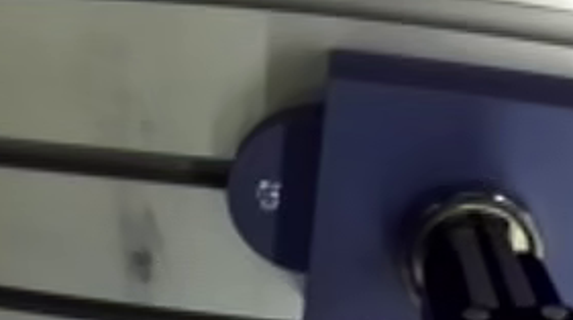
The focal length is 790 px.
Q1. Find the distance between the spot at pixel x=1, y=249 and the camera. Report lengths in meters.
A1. 0.22 m or so.

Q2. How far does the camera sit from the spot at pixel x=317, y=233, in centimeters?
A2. Its depth is about 19 cm.

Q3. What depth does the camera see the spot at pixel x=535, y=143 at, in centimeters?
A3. Roughly 17 cm from the viewpoint.

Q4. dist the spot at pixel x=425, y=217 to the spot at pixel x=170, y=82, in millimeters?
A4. They're about 73 mm apart.

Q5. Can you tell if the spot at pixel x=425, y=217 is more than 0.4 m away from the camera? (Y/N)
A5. N.

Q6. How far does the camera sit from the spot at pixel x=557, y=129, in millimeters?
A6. Around 172 mm.

